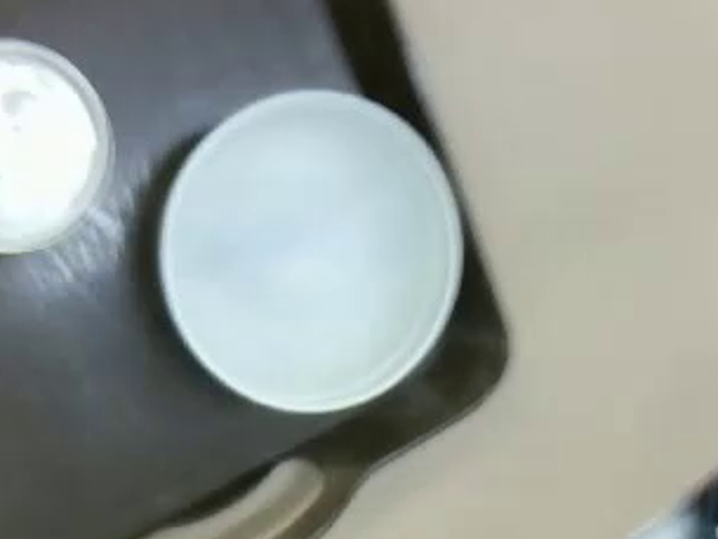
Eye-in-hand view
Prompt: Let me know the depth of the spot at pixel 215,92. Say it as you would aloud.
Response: thirty-four centimetres

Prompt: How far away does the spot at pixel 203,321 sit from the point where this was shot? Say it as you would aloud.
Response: thirty-three centimetres

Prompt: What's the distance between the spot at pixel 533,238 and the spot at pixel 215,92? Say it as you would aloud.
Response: sixteen centimetres

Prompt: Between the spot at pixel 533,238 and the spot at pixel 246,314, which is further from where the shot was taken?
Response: the spot at pixel 533,238

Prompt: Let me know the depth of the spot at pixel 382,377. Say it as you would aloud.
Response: thirty-six centimetres

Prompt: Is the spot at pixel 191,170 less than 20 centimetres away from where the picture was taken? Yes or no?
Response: no

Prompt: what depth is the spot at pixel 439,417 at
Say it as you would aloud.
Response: thirty-seven centimetres

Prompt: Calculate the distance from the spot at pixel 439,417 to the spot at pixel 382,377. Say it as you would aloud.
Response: three centimetres

